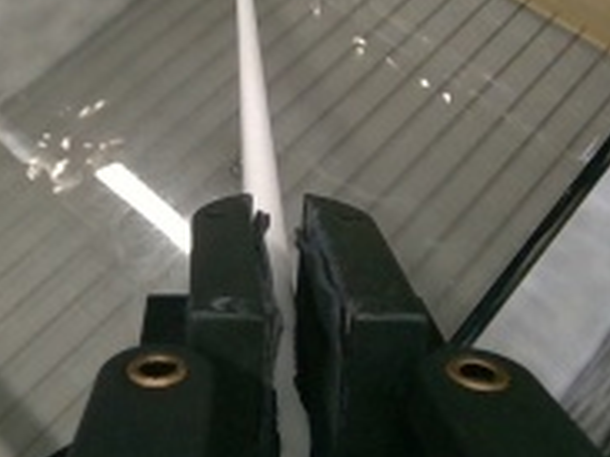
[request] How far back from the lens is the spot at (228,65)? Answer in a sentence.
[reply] It's about 0.23 metres away.
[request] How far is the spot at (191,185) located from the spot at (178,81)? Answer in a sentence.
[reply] That's roughly 0.04 metres.
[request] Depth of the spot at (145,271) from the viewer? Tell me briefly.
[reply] 0.20 metres.
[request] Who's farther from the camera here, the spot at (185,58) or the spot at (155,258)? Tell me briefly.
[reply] Looks like the spot at (185,58).
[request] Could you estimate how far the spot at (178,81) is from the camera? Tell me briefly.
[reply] 0.23 metres or so.
